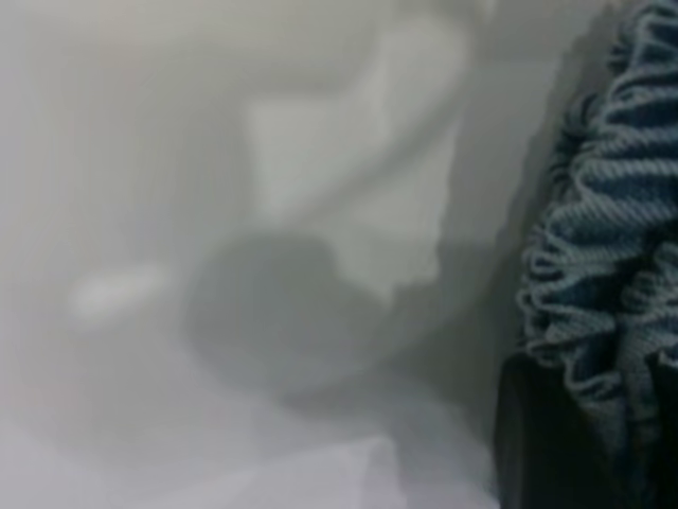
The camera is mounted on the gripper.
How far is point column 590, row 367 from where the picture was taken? 11.4 cm
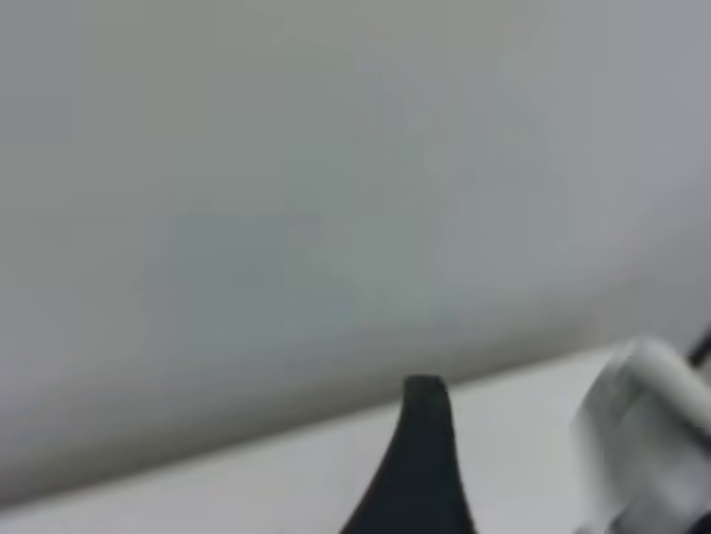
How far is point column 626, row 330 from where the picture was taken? 81.4 cm
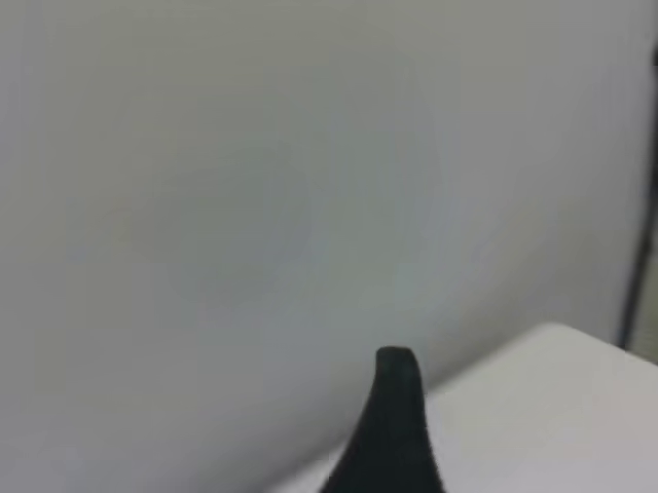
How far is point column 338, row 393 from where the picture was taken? 68.5 cm
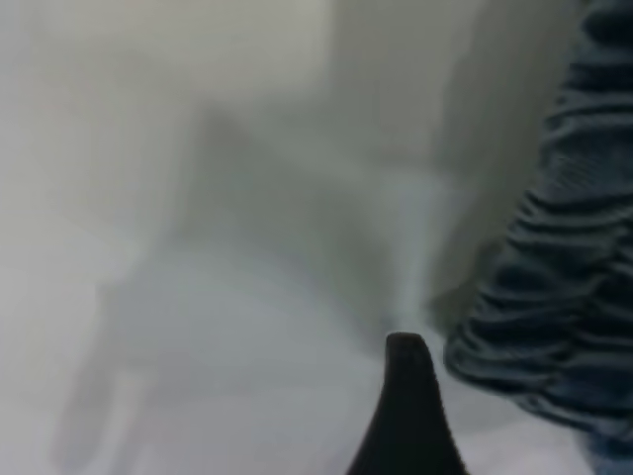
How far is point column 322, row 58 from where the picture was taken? 9.8 cm
